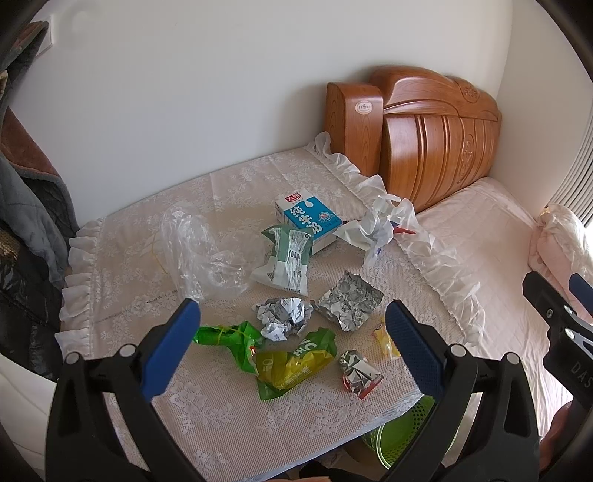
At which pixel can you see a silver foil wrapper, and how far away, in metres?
[347, 300], 0.317 metres

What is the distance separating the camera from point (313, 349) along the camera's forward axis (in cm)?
25.2

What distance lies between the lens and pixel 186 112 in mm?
400

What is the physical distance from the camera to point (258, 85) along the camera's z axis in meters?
0.430

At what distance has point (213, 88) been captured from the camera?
38.9 centimetres

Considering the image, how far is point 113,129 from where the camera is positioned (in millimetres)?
330

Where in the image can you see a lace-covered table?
(222, 419)

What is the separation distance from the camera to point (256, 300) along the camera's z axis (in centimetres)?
32.1

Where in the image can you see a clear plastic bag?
[199, 249]

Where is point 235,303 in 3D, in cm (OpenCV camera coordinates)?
(-8.3, 8.9, 31.7)

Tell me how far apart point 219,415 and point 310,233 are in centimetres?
28.9

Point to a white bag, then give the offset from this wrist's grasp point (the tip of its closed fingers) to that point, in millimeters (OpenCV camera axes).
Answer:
(374, 225), offset (120, -58, 190)

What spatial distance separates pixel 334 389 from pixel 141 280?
1.139 ft

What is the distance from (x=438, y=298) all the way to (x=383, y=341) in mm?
130

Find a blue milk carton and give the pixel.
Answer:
(310, 218)

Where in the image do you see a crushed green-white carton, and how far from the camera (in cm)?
(286, 263), 30.6 cm

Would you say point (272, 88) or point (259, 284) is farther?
point (272, 88)

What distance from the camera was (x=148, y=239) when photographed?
1.270 feet

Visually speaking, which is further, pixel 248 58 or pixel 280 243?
pixel 248 58

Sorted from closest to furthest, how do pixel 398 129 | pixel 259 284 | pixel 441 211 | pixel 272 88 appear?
pixel 259 284 < pixel 272 88 < pixel 398 129 < pixel 441 211

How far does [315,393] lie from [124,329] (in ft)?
0.993

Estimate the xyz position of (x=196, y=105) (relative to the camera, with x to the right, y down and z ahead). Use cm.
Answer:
(-21.0, -29.6, 40.0)

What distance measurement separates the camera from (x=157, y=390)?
59mm
